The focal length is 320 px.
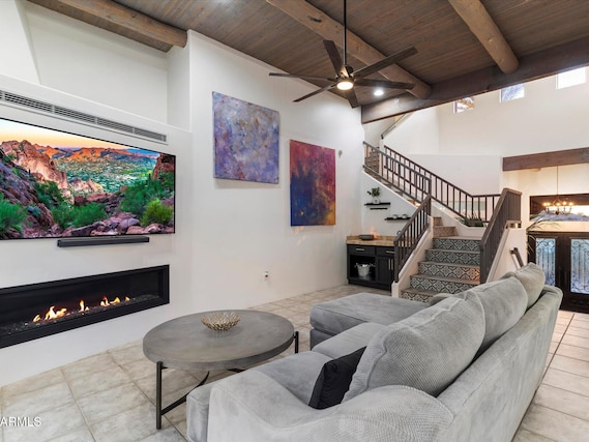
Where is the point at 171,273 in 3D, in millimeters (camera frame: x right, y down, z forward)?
(-1514, 650, 3907)

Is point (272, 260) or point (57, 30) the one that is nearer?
point (57, 30)

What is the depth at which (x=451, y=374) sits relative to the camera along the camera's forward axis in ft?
3.70

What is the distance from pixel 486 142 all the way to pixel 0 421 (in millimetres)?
9762

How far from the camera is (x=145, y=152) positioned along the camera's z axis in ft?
11.7

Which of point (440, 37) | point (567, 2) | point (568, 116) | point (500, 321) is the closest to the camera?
point (500, 321)

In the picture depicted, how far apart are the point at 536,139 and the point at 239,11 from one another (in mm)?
7369

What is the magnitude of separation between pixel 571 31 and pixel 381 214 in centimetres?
382

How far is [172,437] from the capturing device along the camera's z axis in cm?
195

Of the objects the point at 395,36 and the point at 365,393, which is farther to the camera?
the point at 395,36

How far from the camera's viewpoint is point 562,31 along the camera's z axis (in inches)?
158

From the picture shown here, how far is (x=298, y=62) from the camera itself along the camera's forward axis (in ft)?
16.4

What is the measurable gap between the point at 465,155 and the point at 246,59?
20.1 ft

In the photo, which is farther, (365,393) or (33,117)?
(33,117)

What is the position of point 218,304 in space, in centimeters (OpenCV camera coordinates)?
(-105, 117, 443)

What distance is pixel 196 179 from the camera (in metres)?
4.16

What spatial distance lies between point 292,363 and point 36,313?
260 cm

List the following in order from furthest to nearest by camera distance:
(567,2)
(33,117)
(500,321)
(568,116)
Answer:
(568,116)
(567,2)
(33,117)
(500,321)

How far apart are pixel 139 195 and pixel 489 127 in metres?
8.44

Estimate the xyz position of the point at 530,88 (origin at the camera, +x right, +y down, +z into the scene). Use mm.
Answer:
(5709, -3202, 7574)

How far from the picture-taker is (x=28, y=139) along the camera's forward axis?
8.86ft

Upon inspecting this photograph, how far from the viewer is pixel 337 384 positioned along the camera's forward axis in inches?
47.8

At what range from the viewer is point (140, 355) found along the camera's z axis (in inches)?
123
